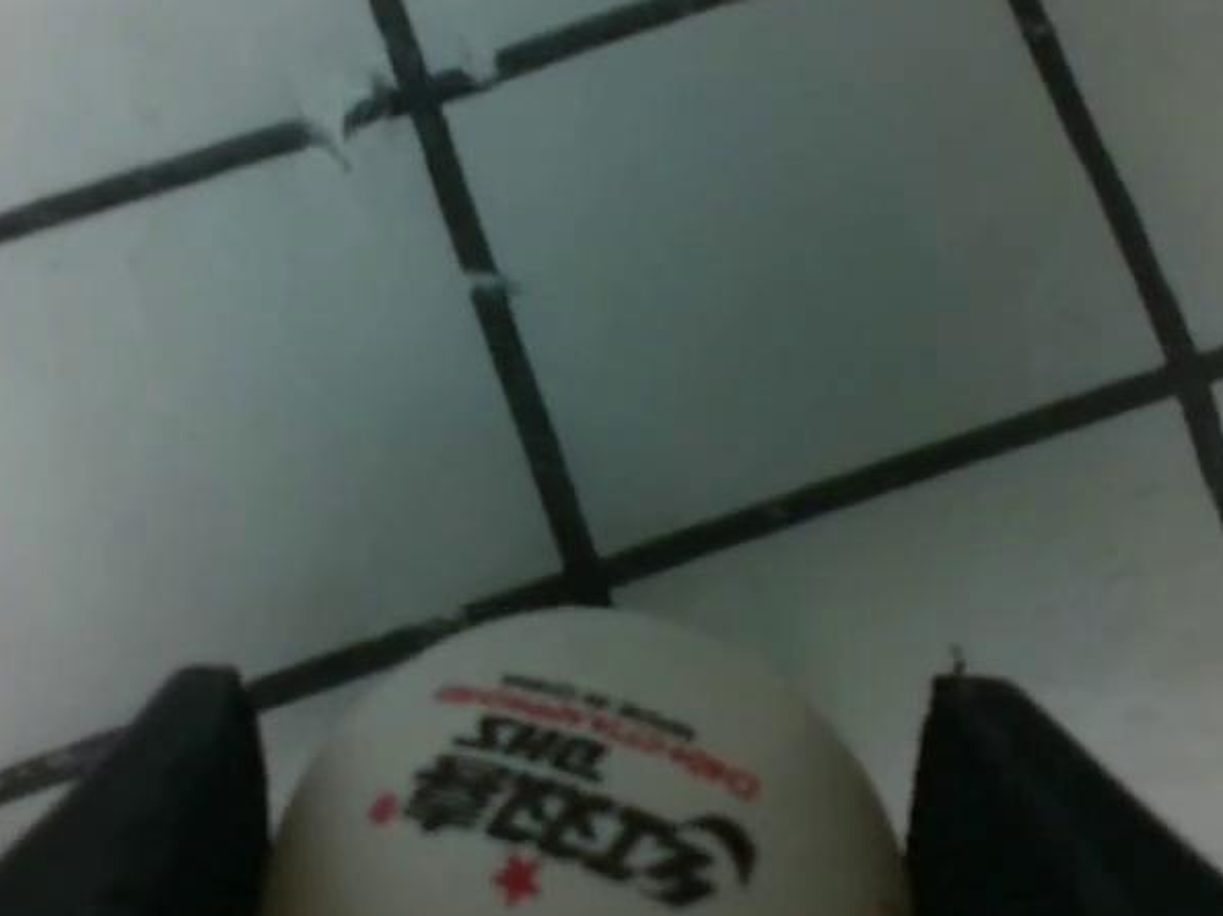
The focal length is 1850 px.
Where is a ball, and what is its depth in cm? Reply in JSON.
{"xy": [591, 877], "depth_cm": 9.8}
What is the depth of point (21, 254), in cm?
14.1
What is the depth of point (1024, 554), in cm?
14.1
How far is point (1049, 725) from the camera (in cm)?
10.8
